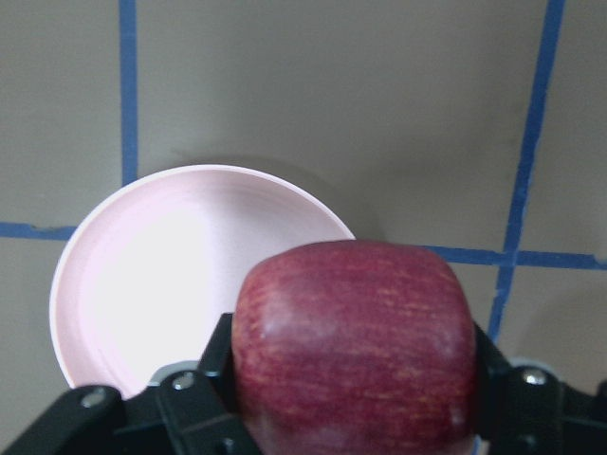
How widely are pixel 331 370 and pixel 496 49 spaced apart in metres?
0.224

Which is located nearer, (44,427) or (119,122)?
(44,427)

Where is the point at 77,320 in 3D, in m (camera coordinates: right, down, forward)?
(-0.147, 0.060, 0.278)

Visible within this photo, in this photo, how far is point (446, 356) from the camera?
0.114 metres

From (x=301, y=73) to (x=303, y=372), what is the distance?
0.195 meters

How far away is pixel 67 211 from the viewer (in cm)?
28.0

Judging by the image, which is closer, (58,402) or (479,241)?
(58,402)

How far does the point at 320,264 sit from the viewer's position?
0.128 m

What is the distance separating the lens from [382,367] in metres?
0.111

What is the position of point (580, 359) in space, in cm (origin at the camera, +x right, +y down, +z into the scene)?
(18.1, 9.0, 29.7)

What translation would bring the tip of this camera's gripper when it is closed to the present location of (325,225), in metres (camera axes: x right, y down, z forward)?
(-0.003, -0.039, 0.098)

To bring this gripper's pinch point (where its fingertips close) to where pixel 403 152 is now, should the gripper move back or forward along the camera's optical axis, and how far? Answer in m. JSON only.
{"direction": "forward", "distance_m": 0.110}

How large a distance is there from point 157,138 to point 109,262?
0.082 m

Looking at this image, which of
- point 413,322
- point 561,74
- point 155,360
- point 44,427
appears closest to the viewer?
point 44,427

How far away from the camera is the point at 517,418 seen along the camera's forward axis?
9.6 centimetres

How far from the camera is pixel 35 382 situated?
30.7 centimetres

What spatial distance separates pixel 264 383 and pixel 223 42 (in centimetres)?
21.3

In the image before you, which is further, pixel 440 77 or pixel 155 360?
pixel 155 360

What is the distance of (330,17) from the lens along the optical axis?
25.3 cm

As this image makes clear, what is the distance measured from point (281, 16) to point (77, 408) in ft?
0.743

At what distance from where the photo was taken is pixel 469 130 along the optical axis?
0.266 m

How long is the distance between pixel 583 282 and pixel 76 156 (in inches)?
12.99

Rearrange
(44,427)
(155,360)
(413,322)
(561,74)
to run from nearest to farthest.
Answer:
(44,427), (413,322), (561,74), (155,360)

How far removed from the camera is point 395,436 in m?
0.109

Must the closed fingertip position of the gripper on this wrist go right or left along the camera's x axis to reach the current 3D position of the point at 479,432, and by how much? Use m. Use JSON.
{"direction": "right", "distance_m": 0.019}

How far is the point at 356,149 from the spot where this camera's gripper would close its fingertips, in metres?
0.140

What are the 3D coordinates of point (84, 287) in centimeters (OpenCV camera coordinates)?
(-14.0, 3.8, 27.4)
